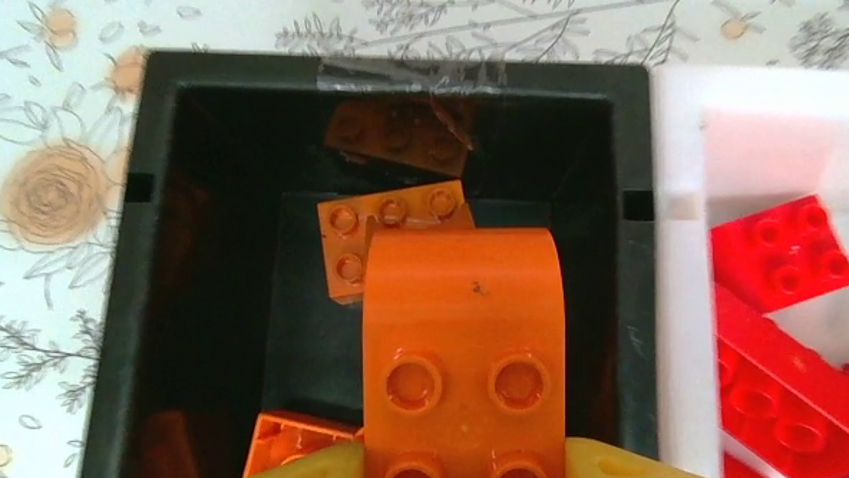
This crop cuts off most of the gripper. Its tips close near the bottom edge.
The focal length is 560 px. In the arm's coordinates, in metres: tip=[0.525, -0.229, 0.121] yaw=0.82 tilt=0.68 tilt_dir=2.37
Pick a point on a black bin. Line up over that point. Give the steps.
Black bin: at (207, 75)
Spot straight below the gripper: (464, 466)
Gap right in the picture ≈ -0.059 m
Gap up in the picture ≈ 0.085 m
Picture right, in the arm's axes = (cos(yaw), sin(yaw)) = (cos(0.82), sin(0.82)) = (0.682, 0.731)
Picture up, in the arm's axes = (-sin(yaw), cos(yaw)) = (-0.731, 0.682)
Move = gap right * picture right + gap up * picture up = -0.059 * (0.682, 0.731) + 0.085 * (-0.731, 0.682) = (-0.102, 0.015) m
New position = tip + move = (0.525, -0.229) + (-0.102, 0.015) = (0.423, -0.214) m
Distance to move = sqrt((-0.102)^2 + 0.015^2) = 0.103 m
Already lined up (within 0.02 m)? 0.103 >= 0.02, so no
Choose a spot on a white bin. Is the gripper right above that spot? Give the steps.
White bin: at (683, 205)
Spot straight below the gripper: (464, 466)
Gap right in the picture ≈ 0.050 m
Gap up in the picture ≈ 0.052 m
Picture right, in the arm's axes = (cos(yaw), sin(yaw)) = (cos(0.82), sin(0.82)) = (0.682, 0.731)
Picture up, in the arm's axes = (-sin(yaw), cos(yaw)) = (-0.731, 0.682)
Move = gap right * picture right + gap up * picture up = 0.050 * (0.682, 0.731) + 0.052 * (-0.731, 0.682) = (-0.004, 0.072) m
New position = tip + move = (0.525, -0.229) + (-0.004, 0.072) = (0.521, -0.157) m
Distance to move = sqrt((-0.004)^2 + 0.072^2) = 0.072 m
Lined up (within 0.02 m)? 0.072 >= 0.02, so no
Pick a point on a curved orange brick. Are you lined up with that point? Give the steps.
Curved orange brick: at (465, 333)
Spot straight below the gripper: (464, 466)
Gap right in the picture ≈ 0.000 m
Gap up in the picture ≈ 0.021 m
Picture right, in the arm's axes = (cos(yaw), sin(yaw)) = (cos(0.82), sin(0.82)) = (0.682, 0.731)
Picture up, in the arm's axes = (-sin(yaw), cos(yaw)) = (-0.731, 0.682)
Move = gap right * picture right + gap up * picture up = 0.000 * (0.682, 0.731) + 0.021 * (-0.731, 0.682) = (-0.015, 0.014) m
New position = tip + move = (0.525, -0.229) + (-0.015, 0.014) = (0.510, -0.215) m
Distance to move = sqrt((-0.015)^2 + 0.014^2) = 0.021 m
Lined up (within 0.02 m)? 0.021 >= 0.02, so no
